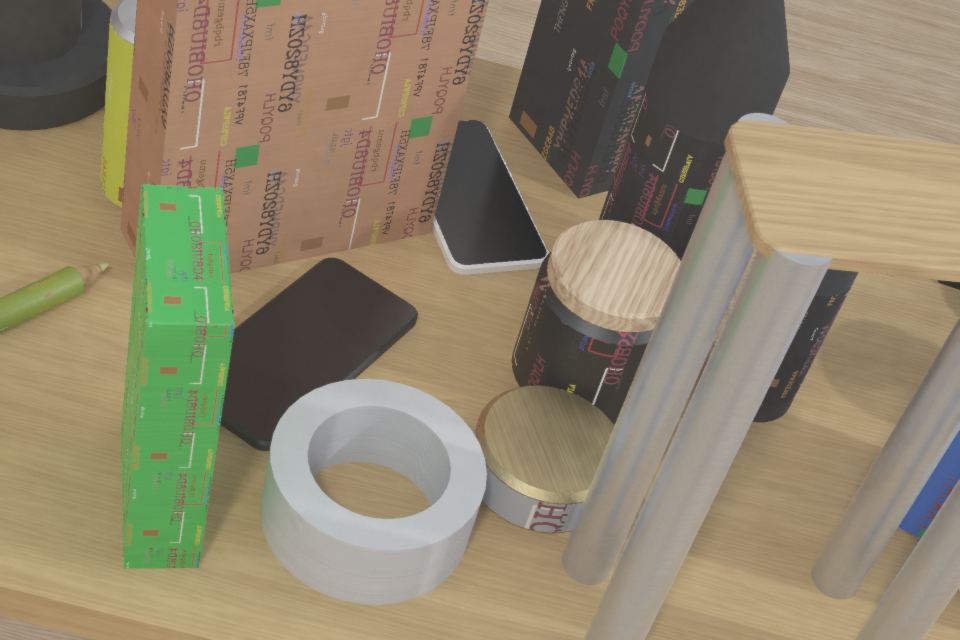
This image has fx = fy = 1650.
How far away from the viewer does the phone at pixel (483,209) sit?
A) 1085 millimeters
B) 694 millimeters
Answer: A
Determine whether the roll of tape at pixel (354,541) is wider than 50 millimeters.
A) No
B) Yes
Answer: B
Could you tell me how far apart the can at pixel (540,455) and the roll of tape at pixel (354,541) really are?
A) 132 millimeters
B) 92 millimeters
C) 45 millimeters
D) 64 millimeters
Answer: A
